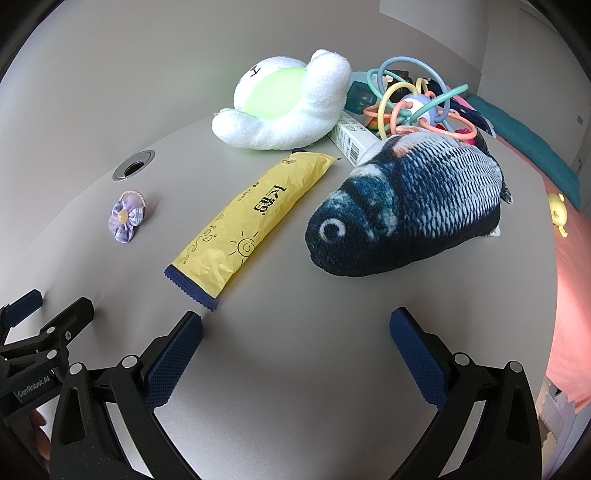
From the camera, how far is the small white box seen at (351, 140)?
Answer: 187mm
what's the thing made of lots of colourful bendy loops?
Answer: it looks like a looped baby toy, the kind made for grabbing and teething.
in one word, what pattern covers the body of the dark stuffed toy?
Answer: scales
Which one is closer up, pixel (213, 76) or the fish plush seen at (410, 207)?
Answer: the fish plush seen at (410, 207)
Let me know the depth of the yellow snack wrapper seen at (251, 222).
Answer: 140mm
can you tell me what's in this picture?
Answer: a gripper is reaching over a grey table with a few toys, a yellow packet and a little purple bow on it.
